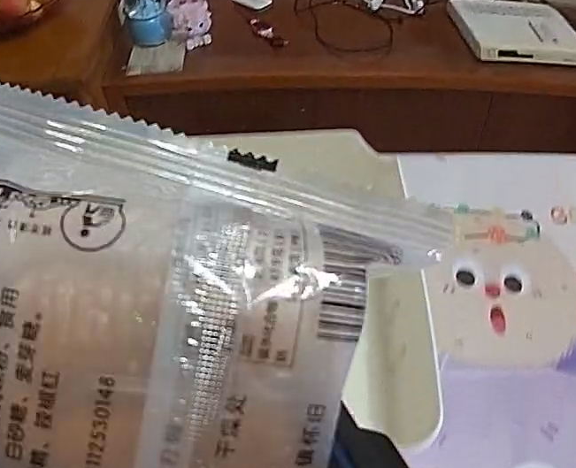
Q: Is point (531,172) out past 0.96 meters from the camera?
A: No
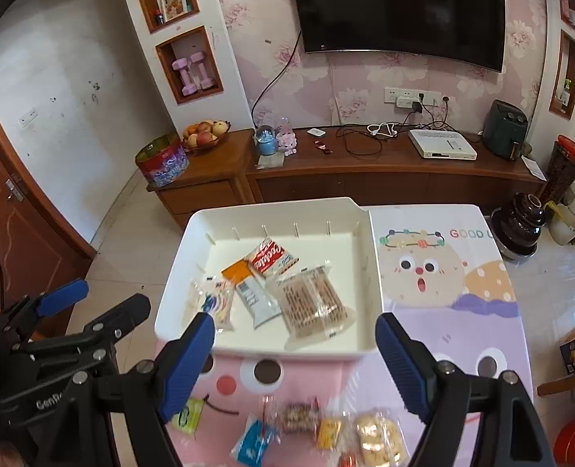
Q: Is point (337,130) out past 2 meters from the camera?
A: No
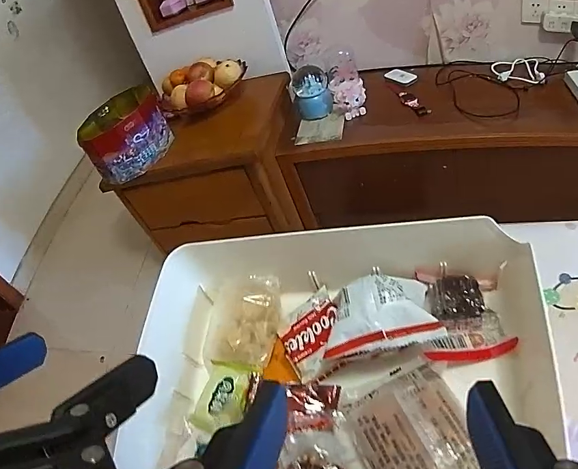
Q: Is point (366,104) out past 2.7 meters from the camera?
A: No
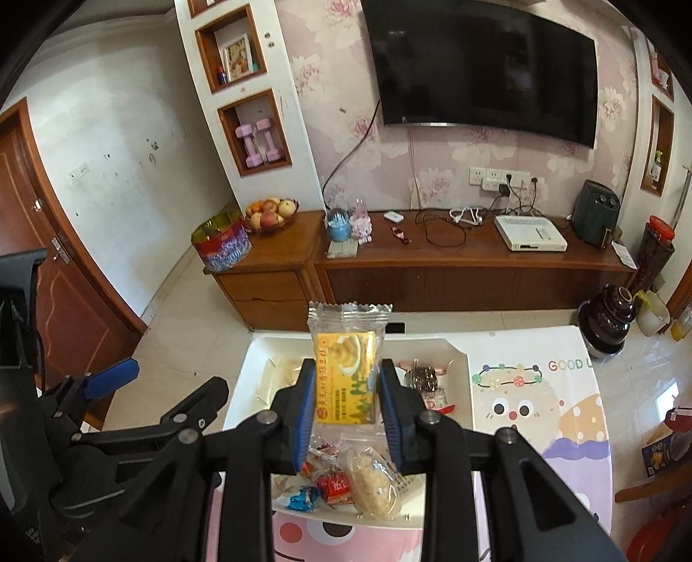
Q: Is point (534,326) out past 0.7 meters from the camera?
A: Yes
